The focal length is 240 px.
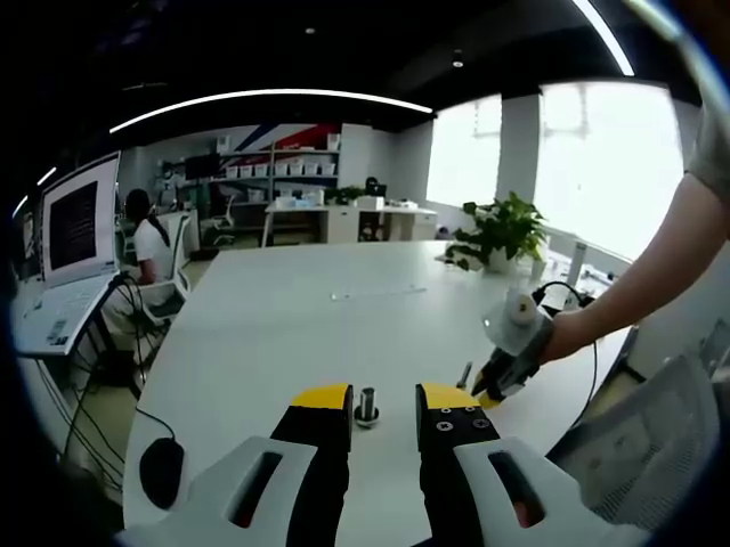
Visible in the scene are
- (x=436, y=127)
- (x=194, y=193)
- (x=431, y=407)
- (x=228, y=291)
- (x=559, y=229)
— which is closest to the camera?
(x=431, y=407)

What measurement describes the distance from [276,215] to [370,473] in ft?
15.957

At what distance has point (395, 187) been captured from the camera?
527.7 cm

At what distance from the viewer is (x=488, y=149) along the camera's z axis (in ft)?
8.793

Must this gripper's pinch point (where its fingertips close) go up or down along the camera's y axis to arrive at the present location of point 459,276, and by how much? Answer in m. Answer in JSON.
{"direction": "up", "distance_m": 0.057}

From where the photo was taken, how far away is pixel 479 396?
346 mm

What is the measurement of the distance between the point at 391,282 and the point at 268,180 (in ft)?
15.965

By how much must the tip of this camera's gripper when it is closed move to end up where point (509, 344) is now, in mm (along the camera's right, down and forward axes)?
(158, 29, 127)

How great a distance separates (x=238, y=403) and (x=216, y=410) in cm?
4.2

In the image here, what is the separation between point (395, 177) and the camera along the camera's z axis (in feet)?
17.242

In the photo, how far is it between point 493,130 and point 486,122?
0.688 feet

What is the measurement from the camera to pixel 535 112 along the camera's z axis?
1767 millimetres

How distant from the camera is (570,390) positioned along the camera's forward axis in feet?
1.096

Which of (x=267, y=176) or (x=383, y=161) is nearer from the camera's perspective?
(x=267, y=176)

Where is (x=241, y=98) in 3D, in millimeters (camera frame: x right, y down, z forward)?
(-2714, -3535, 3165)

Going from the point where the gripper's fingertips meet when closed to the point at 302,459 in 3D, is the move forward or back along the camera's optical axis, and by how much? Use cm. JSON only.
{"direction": "back", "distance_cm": 7.2}

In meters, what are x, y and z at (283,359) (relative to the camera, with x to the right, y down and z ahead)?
(-0.179, 0.152, 0.409)

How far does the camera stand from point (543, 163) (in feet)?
6.262

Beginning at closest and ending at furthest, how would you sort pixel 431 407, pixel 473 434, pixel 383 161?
pixel 473 434 < pixel 431 407 < pixel 383 161

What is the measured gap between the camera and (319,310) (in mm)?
593

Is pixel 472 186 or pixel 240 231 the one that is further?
pixel 240 231

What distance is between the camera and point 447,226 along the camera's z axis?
369.0 cm

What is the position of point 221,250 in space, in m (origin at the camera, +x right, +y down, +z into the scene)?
(-2.528, -0.449, 3.273)

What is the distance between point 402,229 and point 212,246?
3.184m

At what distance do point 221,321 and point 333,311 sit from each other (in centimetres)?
28.7

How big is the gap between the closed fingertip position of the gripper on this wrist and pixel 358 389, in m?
0.273

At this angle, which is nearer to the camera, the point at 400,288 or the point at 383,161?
the point at 400,288
